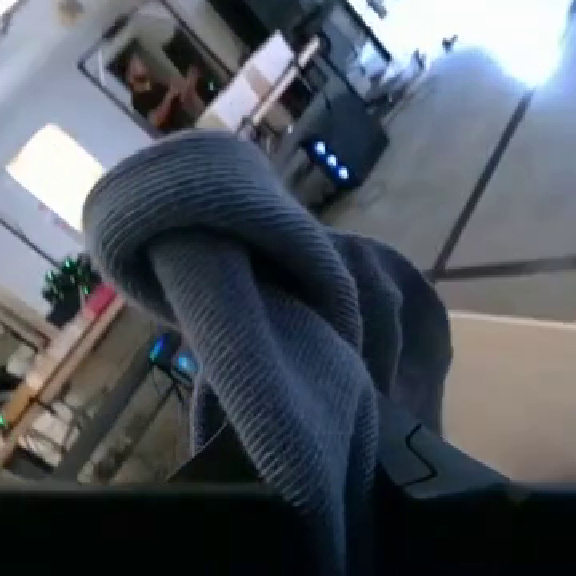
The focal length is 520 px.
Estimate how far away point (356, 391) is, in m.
0.074
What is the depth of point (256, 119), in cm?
363.3
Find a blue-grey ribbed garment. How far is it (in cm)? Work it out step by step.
Pixel: (308, 314)
Edge pixels: (112, 168), (376, 426)
Size in pixels = √((376 - 112)² + (426 - 168)²) = 369 px
True size ≈ 5.3 cm
Distance = focal length · true size / size in pixels = 520 · 5.3 / 369 = 7.5 cm
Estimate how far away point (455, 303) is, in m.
2.126
